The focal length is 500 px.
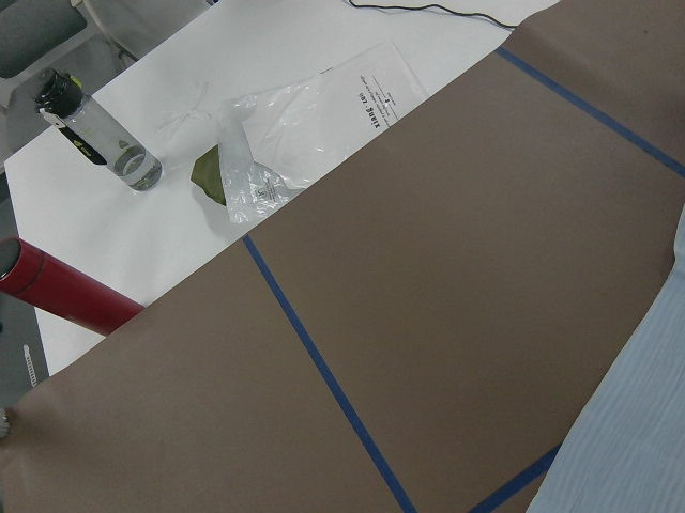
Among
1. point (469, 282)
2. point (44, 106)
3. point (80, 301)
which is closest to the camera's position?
point (469, 282)

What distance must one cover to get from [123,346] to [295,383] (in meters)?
0.243

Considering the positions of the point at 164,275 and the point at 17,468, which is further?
the point at 164,275

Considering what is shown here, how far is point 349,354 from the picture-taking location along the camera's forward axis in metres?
0.516

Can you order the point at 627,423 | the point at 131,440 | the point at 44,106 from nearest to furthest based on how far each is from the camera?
the point at 627,423 < the point at 131,440 < the point at 44,106

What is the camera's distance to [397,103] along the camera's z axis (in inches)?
30.74

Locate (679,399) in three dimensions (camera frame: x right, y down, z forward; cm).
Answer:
(27.3, 11.4, 40.2)

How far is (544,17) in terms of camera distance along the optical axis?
0.627m

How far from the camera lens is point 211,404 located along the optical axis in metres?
0.542

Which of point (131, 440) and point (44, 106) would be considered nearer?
point (131, 440)

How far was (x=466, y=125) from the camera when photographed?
0.595 m

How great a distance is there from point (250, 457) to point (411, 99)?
0.563 meters

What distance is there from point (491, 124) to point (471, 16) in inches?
13.46

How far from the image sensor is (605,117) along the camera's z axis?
53.9 cm

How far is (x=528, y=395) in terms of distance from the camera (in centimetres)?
44.2

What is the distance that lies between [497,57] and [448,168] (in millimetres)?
173

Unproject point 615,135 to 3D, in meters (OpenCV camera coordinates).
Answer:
(0.288, -0.132, 0.525)

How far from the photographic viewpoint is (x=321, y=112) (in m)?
0.825

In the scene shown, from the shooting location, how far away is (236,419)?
1.723 ft

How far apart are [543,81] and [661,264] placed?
25.8cm

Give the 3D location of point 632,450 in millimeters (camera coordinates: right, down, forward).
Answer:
(231, 153, 397)

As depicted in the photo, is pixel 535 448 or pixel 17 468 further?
pixel 17 468

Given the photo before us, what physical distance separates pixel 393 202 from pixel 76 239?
624mm
